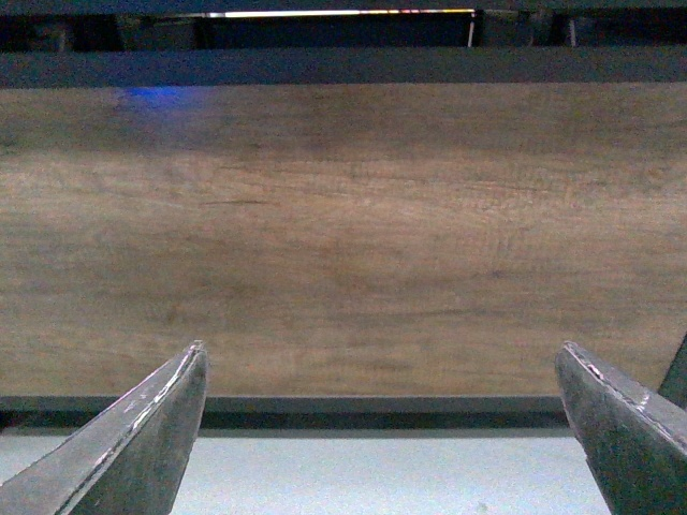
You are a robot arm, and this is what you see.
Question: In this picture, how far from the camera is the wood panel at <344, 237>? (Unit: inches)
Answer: 18.1 in

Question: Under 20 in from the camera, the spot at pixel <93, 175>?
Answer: Yes

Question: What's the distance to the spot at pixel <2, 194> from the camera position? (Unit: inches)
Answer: 17.2 in

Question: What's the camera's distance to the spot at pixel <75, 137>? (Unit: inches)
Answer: 16.1 in

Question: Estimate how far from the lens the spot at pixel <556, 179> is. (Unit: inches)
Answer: 16.7 in

